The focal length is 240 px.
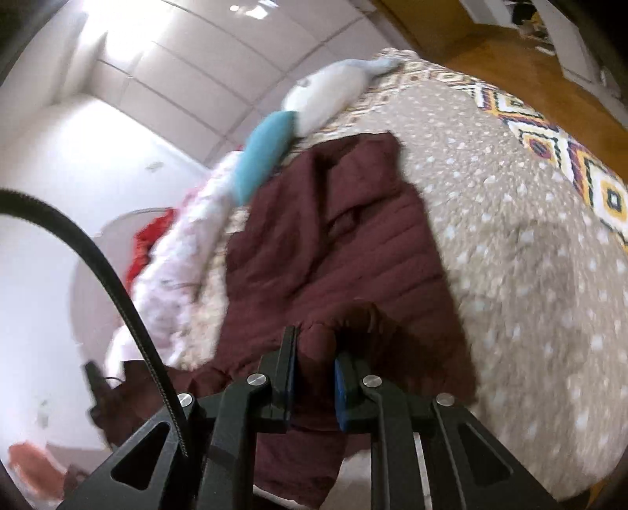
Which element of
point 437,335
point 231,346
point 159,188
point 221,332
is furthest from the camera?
point 159,188

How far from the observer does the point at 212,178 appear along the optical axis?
3.845 ft

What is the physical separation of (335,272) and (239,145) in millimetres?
2237

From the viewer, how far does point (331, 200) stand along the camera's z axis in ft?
1.23

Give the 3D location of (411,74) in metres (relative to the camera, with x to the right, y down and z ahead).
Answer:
(0.313, -0.609, 0.514)

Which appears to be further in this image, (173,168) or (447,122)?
(173,168)

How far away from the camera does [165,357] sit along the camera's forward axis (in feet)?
2.43

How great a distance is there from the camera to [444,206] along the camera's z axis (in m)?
0.27

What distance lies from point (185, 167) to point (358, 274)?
2.42 metres

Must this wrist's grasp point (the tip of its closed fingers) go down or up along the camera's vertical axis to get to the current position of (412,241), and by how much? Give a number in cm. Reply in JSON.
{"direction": "up", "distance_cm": 7.0}

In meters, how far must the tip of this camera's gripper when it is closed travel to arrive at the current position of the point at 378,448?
0.08

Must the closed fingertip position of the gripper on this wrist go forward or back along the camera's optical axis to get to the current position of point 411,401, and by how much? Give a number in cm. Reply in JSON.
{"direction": "back", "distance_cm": 6.5}

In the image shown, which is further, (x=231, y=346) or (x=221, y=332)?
(x=221, y=332)

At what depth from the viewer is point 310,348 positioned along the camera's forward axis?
0.09m

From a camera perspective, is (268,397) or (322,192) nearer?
(268,397)

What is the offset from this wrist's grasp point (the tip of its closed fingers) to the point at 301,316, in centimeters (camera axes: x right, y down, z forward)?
(-1.4, 3.1, 21.7)

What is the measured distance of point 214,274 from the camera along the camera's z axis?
0.87 metres

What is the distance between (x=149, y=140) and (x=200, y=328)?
7.218 ft

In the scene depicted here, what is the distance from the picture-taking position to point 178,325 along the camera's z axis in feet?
2.73

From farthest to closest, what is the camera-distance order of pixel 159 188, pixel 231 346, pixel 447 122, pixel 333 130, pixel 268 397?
1. pixel 159 188
2. pixel 333 130
3. pixel 231 346
4. pixel 447 122
5. pixel 268 397

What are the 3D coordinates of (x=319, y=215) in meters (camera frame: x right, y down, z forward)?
(0.014, -0.084, 0.364)

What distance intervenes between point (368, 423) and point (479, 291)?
20.6 cm

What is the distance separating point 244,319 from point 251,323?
3.2cm

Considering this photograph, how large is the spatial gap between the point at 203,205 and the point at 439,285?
1.06 meters

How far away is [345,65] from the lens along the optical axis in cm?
61.3

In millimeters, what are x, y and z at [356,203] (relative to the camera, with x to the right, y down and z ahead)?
(67, -96, 334)

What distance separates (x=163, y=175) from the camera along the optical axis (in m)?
1.81
